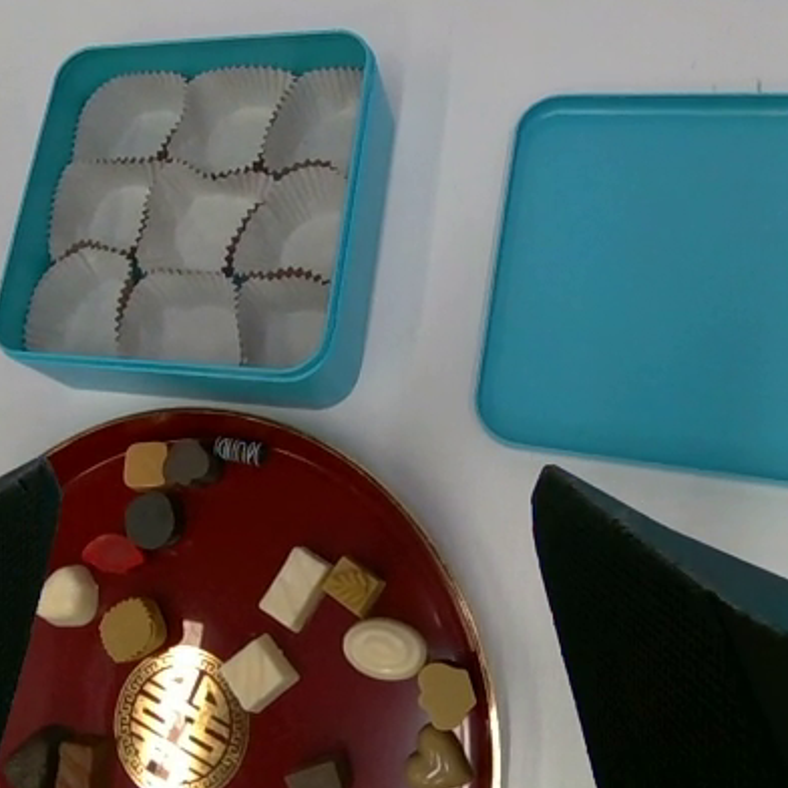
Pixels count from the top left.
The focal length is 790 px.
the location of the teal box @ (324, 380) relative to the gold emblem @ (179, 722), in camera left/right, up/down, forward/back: 7 centimeters to the right, 16 centimeters up and 1 centimeter back
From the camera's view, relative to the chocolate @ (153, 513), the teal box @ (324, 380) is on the right.
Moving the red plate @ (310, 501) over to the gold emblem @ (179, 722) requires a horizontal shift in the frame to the left.
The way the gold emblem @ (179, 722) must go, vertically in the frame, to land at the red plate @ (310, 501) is up.
